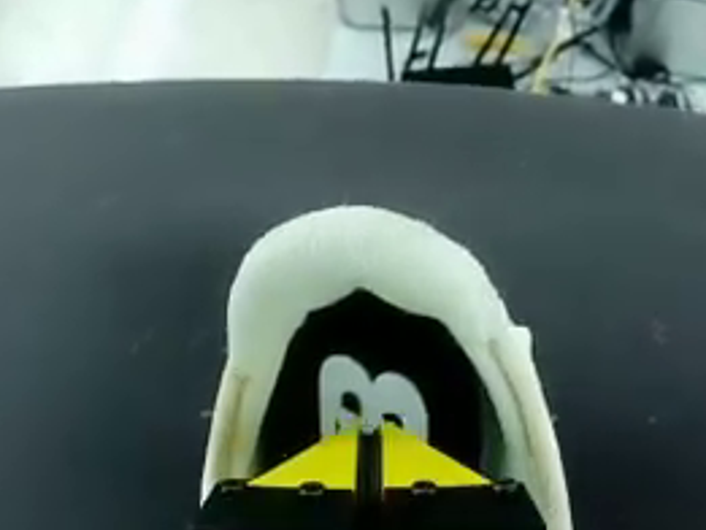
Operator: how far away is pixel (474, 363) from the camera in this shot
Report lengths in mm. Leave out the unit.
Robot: 113
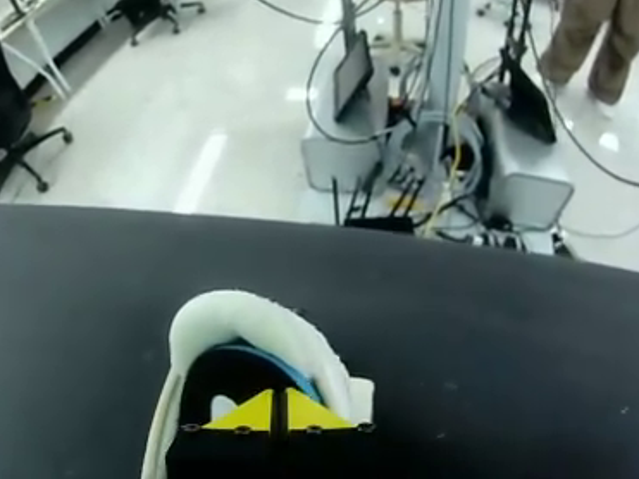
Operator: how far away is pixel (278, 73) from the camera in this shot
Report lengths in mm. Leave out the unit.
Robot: 1730
